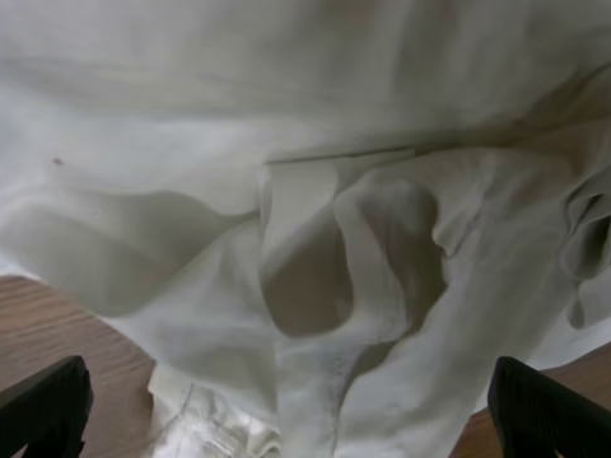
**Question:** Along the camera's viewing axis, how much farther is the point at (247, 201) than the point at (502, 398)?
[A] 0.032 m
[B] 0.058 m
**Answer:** A

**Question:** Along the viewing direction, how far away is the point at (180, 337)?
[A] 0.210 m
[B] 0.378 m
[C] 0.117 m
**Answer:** C

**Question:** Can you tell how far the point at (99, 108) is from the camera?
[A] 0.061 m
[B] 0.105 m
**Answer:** B

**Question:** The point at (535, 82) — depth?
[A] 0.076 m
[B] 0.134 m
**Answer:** B

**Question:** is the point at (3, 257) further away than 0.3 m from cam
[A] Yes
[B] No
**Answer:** B

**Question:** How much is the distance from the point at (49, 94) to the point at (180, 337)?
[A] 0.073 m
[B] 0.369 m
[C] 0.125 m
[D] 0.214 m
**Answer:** A

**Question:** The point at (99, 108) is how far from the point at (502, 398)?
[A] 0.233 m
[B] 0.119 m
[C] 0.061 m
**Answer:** B

